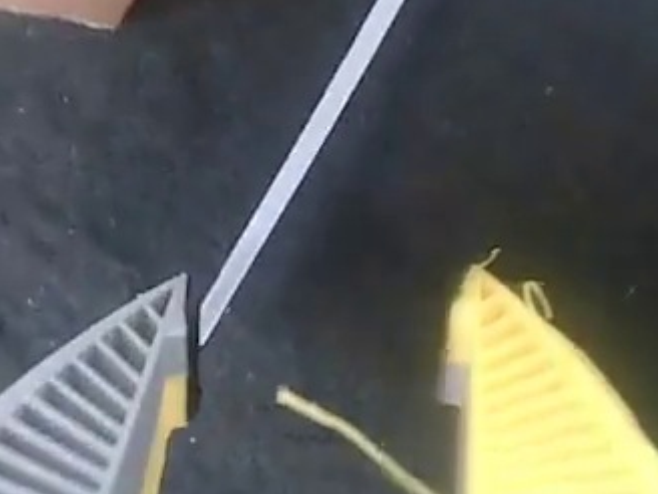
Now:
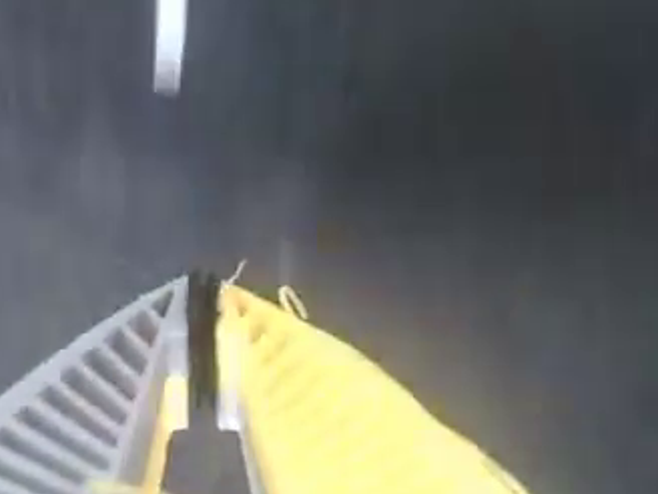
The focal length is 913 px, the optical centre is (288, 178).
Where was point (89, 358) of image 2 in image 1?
on the gripper
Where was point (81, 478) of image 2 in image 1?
moved
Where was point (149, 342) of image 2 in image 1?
on the gripper
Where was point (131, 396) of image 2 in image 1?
on the gripper
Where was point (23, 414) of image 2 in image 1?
on the gripper
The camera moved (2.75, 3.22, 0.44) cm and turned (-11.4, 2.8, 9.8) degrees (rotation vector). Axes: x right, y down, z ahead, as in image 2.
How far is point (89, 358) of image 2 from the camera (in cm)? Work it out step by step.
Same point in image 1: it moves with the camera, so can't triangulate
Depth: about 11.1 cm
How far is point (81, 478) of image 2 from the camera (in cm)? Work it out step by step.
Same point in image 1: it moved, so can't triangulate
Depth: about 9.2 cm
